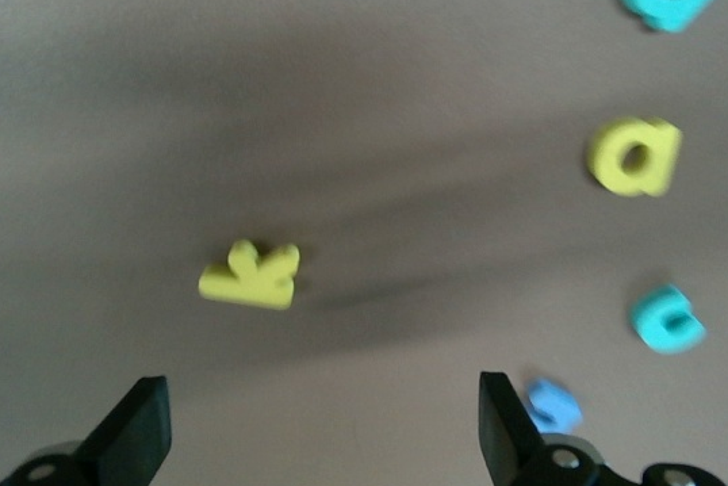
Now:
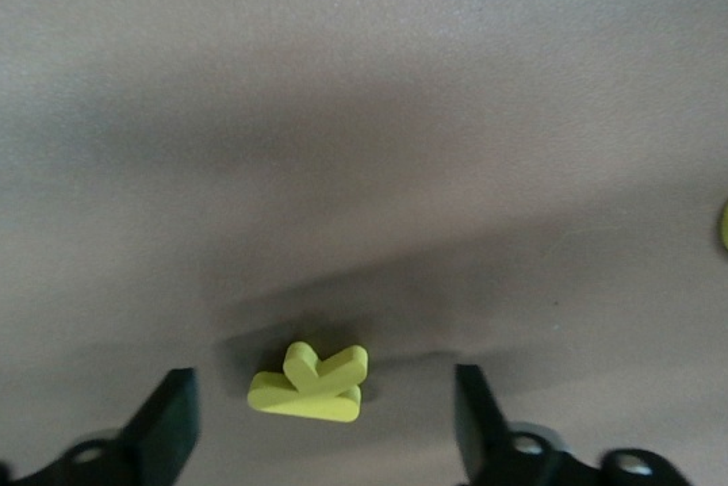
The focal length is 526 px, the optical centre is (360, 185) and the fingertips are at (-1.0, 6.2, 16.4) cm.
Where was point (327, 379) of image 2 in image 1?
[265, 271]
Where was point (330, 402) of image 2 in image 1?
[267, 291]
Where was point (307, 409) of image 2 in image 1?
[248, 297]
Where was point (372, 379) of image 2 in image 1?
[303, 271]
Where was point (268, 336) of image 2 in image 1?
[216, 234]
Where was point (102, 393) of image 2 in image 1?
[74, 283]
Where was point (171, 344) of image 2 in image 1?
[131, 240]
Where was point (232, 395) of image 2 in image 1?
[185, 285]
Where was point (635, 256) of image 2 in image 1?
[518, 178]
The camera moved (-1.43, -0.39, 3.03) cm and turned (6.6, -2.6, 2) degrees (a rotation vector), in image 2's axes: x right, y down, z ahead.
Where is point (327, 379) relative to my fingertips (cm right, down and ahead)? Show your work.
Match in image 1: (265, 271)
Lens distortion: small
Corrected for the turn = (265, 271) rotated by (-6.6, 2.6, -2) degrees = (291, 337)
Parallax in y = 337 - 379 = -42 px
Pixels from centre = 337 - 185 = 152 px
Depth = (focal length * move down - pixels from centre * move ahead) / parallax = (526 * (-0.39) - 152 * 3.03) / (-42) = (-205.14 - 460.56) / (-42) = -665.7 / (-42) = 15.9 cm
Right of the camera = (x - centre x) * depth / focal length = (327 - 360) * 15.9 / 526 = -1.0 cm
Down from the camera = (y - centre y) * depth / focal length = (379 - 185) * 15.9 / 526 = 5.9 cm
Offset = (right, down, depth) - fingertips = (-1.0, 5.9, 15.9) - (-1.0, 6.2, 16.4) = (0.0, -0.3, -0.5) cm
Would closing now pinch that exact spot? yes
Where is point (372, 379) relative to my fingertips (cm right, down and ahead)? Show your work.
Match in image 1: (303, 271)
Lens distortion: small
Corrected for the turn = (303, 271) rotated by (-6.6, 2.6, -2) degrees = (330, 336)
Parallax in y = 336 - 379 = -43 px
Pixels from centre = 336 - 185 = 151 px
Depth = (focal length * move down - pixels from centre * move ahead) / parallax = (526 * (-0.39) - 151 * 3.03) / (-43) = (-205.14 - 457.53) / (-43) = -662.67 / (-43) = 15.4 cm
Right of the camera = (x - centre x) * depth / focal length = (372 - 360) * 15.4 / 526 = 0.4 cm
Down from the camera = (y - centre y) * depth / focal length = (379 - 185) * 15.4 / 526 = 5.7 cm
Offset = (right, down, depth) - fingertips = (0.4, 5.7, 15.4) - (-1.0, 6.2, 16.4) = (1.4, -0.5, -1.0) cm
Would closing now pinch that exact spot? yes
